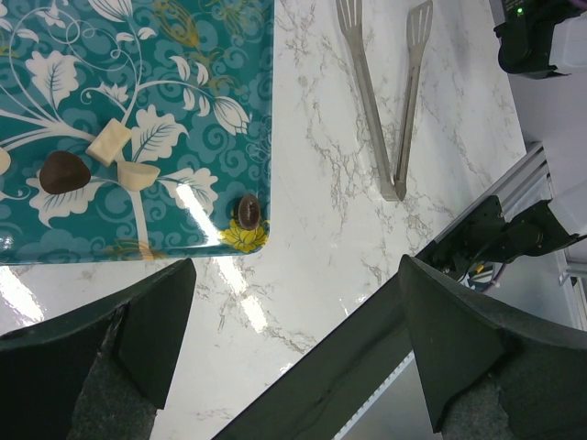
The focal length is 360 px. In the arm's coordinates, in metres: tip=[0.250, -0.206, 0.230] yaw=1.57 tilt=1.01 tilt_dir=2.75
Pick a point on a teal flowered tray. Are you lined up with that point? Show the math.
Teal flowered tray: at (180, 69)
Where the gripper would land if it went straight down: (177, 247)
Offset right in the picture ≈ 0.000 m
Offset up in the picture ≈ 0.166 m
Picture right, in the arm's axes = (cos(yaw), sin(yaw)) = (cos(1.57), sin(1.57)) = (0.001, 1.000)
Picture up, in the arm's axes = (-sin(yaw), cos(yaw)) = (-1.000, 0.001)
Move = offset right × picture right + offset up × picture up = 0.000 × (0.001, 1.000) + 0.166 × (-1.000, 0.001) = (-0.166, 0.000) m
New position = tip + move = (0.250, -0.206) + (-0.166, 0.000) = (0.084, -0.206) m
Distance to move = √((-0.166)² + 0.000²) = 0.166 m
Lined up (within 0.02 m)? 0.166 ≥ 0.02, so no
